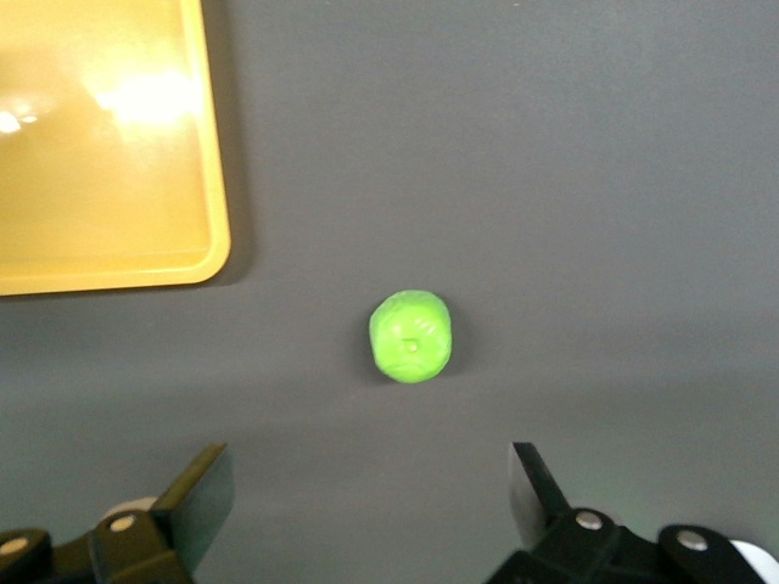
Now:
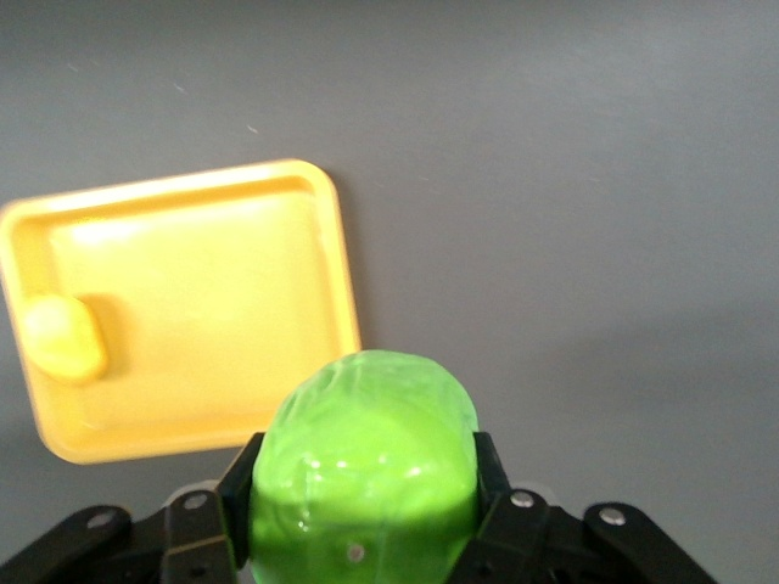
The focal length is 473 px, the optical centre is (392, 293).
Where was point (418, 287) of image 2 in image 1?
[302, 122]
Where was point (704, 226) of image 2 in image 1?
[636, 77]
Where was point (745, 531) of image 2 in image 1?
[646, 429]
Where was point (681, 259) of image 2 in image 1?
[607, 114]
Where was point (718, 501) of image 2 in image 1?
[623, 397]
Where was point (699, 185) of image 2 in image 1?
[635, 25]
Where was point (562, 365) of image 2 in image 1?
[465, 229]
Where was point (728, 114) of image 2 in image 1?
out of view
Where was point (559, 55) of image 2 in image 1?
out of view
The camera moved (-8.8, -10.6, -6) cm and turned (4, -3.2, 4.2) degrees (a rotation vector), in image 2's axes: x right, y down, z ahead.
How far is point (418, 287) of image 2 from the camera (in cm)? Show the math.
In image 1: (302, 122)
Lens distortion: small
Corrected for the turn = (302, 122) rotated by (-4, 3.2, -4.2) degrees = (320, 166)
Disparity in y = 166 - 287 = -121 px
Pixels from centre = 166 - 293 = -127 px
Depth = (focal length × move down - pixels from centre × move ahead) / disparity = (473 × (-10.6) - (-127) × (-6)) / (-121) = (-5013.8 - 762) / (-121) = -5775.8 / (-121) = 47.7 cm
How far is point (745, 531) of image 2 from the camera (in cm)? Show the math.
In image 1: (646, 429)
Lens distortion: small
Corrected for the turn = (646, 429) rotated by (-4, 3.2, -4.2) degrees = (698, 450)
Disparity in y = 450 - 531 = -81 px
Pixels from centre = 450 - 293 = 157 px
Depth = (focal length × move down - pixels from centre × move ahead) / disparity = (473 × (-10.6) - 157 × (-6)) / (-81) = (-5013.8 - (-942)) / (-81) = -4071.8 / (-81) = 50.3 cm
